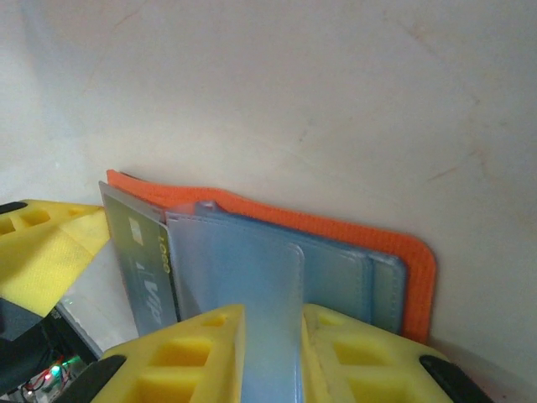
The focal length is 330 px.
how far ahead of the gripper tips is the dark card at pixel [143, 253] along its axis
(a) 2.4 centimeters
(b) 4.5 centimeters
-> b
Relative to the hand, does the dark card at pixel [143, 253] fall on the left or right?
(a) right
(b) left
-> b
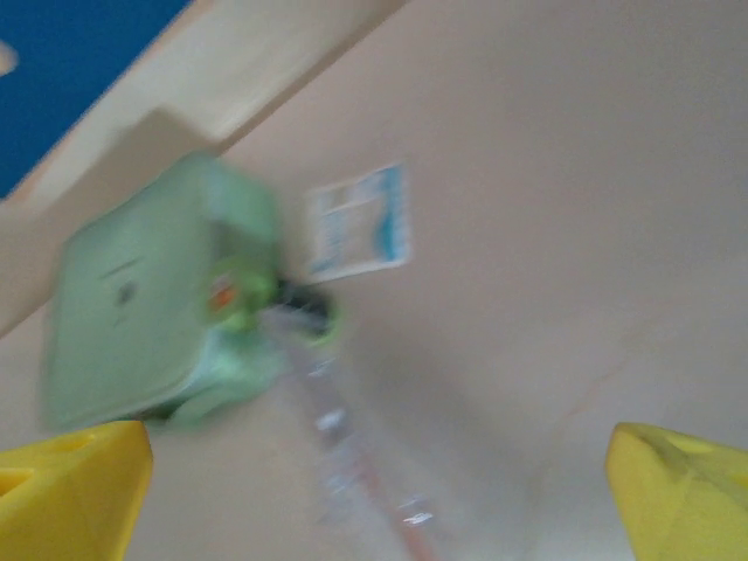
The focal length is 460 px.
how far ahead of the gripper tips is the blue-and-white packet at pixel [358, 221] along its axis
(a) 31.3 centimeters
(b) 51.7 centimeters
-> a
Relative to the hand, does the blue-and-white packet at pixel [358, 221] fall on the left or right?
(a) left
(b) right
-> a
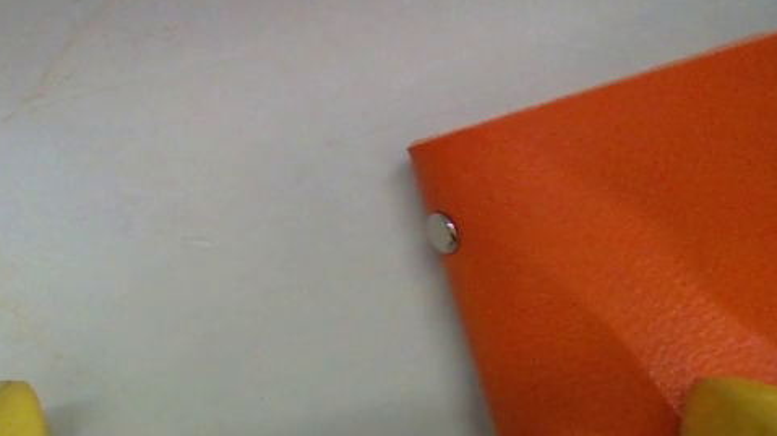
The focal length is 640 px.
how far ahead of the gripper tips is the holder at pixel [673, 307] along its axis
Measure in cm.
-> 0.8 centimeters.
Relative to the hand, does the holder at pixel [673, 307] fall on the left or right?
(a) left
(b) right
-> b
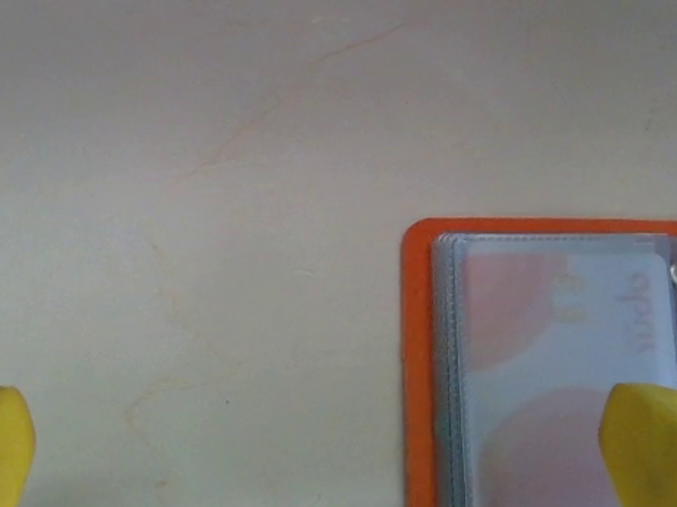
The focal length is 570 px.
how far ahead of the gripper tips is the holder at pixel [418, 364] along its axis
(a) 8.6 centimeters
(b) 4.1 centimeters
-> b
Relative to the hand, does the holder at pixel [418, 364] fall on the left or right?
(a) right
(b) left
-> a
